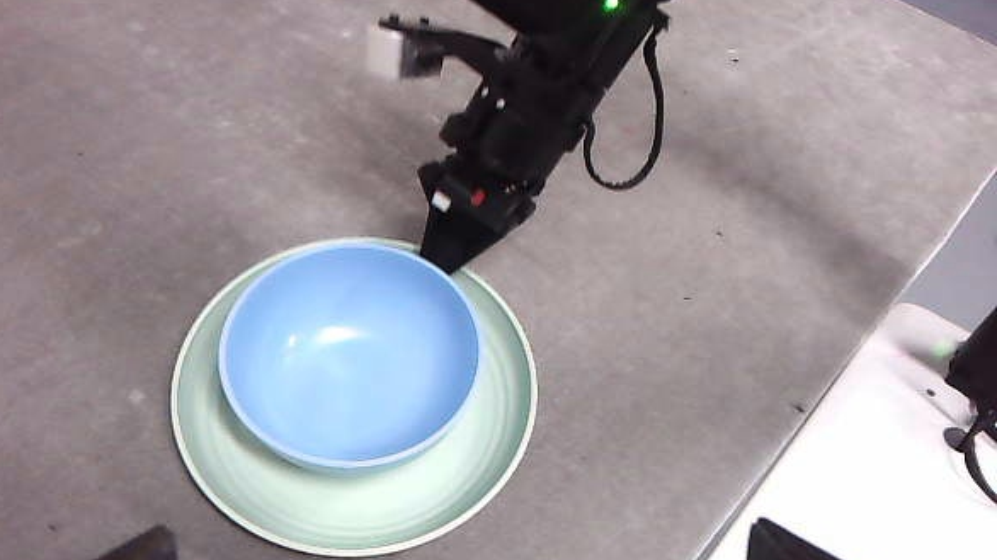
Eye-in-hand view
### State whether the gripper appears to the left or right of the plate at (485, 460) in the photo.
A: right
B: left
B: left

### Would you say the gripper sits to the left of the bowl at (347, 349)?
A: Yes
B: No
B: No

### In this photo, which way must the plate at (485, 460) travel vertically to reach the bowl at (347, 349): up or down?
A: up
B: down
A: up

